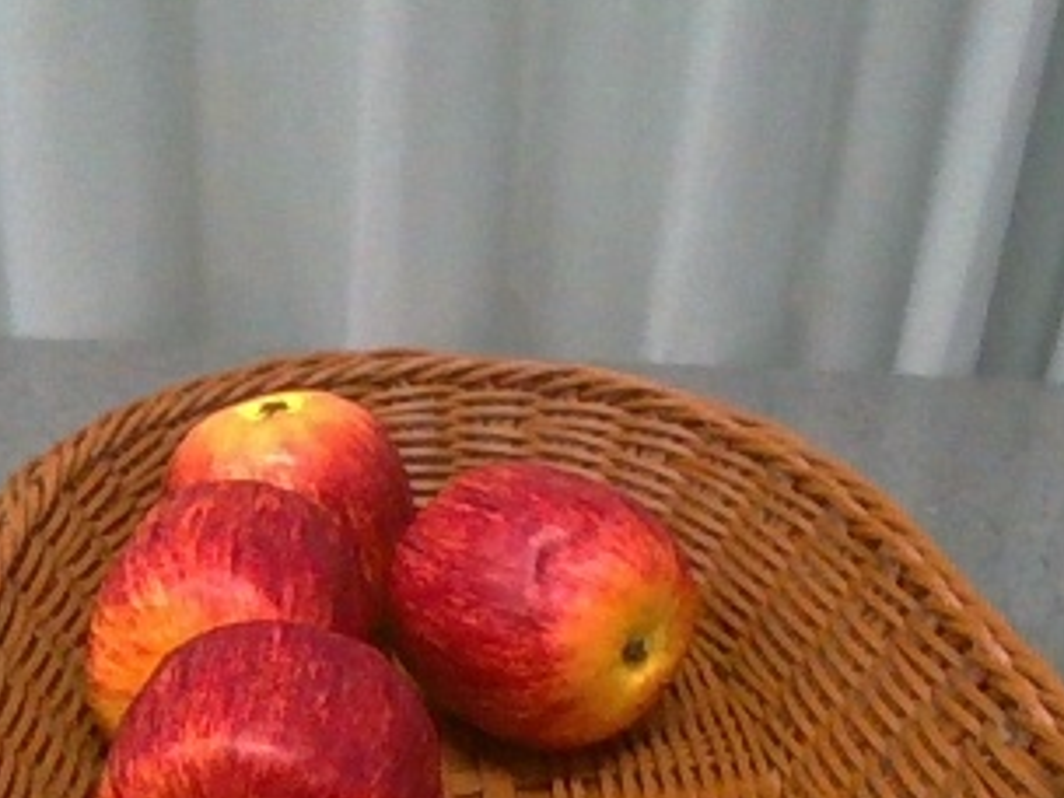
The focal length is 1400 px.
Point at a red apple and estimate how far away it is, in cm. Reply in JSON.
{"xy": [218, 554], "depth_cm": 30.9}
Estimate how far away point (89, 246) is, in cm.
64.8
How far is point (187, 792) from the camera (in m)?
0.24
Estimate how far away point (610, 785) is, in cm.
34.9
